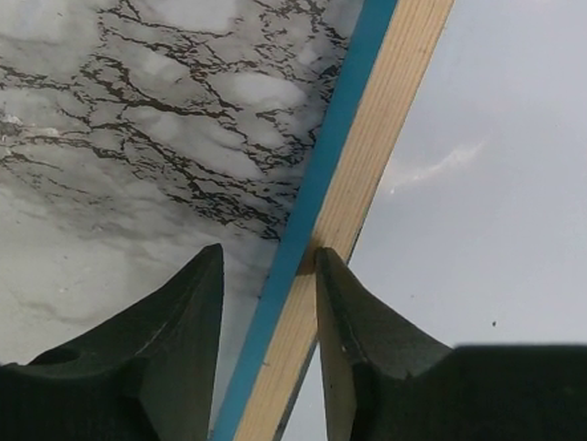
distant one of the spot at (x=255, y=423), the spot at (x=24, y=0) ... the spot at (x=255, y=423)
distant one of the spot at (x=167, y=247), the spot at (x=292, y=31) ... the spot at (x=167, y=247)
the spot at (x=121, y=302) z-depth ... 169 millimetres
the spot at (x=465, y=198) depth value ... 179 millimetres
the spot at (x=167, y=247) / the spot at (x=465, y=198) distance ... 101 millimetres
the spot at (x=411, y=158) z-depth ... 166 millimetres
